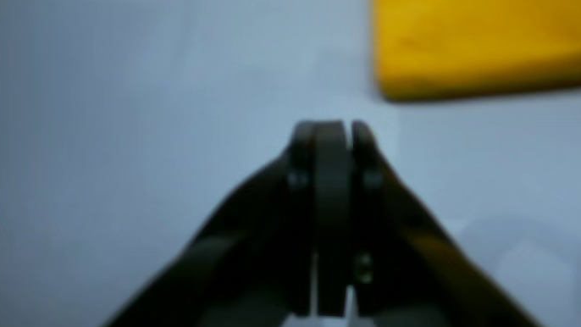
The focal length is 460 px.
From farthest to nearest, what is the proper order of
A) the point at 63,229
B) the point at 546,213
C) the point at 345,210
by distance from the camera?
1. the point at 63,229
2. the point at 546,213
3. the point at 345,210

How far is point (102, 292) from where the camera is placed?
0.588 feet

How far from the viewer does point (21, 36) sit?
24.8 centimetres

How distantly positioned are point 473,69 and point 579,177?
0.163 feet

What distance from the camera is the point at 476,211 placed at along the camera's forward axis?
0.147 meters

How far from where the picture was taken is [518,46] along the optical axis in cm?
15.2

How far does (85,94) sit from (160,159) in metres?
0.057

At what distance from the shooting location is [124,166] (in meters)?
0.198

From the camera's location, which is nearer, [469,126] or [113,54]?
[469,126]

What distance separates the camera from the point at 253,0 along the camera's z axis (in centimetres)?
20.9

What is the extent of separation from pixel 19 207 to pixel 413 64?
17.5 centimetres

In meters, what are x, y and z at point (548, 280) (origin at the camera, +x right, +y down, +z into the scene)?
(0.079, 0.036, 0.134)

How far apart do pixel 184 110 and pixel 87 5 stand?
3.62 inches

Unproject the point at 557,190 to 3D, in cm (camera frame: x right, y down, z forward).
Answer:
(8.7, 0.9, 14.2)

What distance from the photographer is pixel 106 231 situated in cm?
18.9

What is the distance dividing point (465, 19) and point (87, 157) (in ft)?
0.537

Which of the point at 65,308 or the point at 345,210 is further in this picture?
the point at 65,308

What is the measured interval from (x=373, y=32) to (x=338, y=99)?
1.24 inches

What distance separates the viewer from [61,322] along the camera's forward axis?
0.181 metres

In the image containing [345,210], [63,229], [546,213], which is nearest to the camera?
[345,210]

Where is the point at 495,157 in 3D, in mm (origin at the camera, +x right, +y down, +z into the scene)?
(70, -2, 152)

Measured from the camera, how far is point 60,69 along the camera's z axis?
0.231 m

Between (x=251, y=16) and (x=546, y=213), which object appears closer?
(x=546, y=213)
